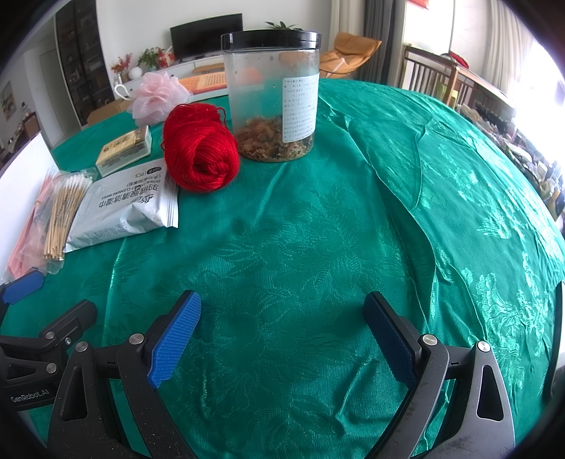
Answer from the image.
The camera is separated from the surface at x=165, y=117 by 267 millimetres.
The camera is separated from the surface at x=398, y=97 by 364 millimetres.
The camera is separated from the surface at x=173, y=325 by 79 millimetres.
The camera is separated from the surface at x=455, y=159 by 213 millimetres.
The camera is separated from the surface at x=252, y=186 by 173 millimetres.
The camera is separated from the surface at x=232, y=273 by 126 millimetres.
